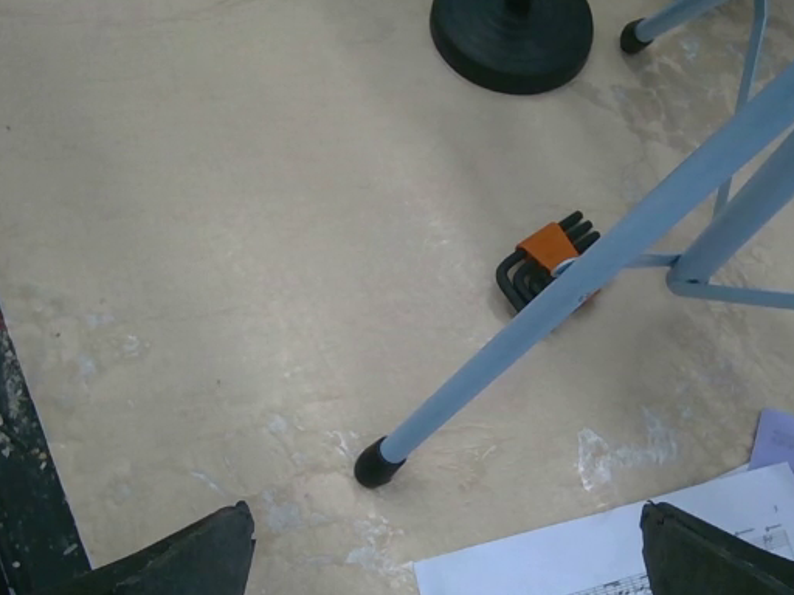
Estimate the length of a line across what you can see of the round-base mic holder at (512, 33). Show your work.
Real size ≈ 10.6 cm
Edge pixels: (433, 37), (593, 37)
Size in the image = 593 − 433 = 160 px
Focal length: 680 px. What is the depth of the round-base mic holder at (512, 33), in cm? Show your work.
Depth = focal length × real size / size in the image = 680 × 10.6 / 160 = 45.0 cm
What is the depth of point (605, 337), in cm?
38.5
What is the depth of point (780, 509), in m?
0.357
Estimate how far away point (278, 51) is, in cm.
42.6
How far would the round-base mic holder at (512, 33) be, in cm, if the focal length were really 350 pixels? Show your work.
Depth = focal length × real size / size in the image = 350 × 10.6 / 160 = 23.2 cm
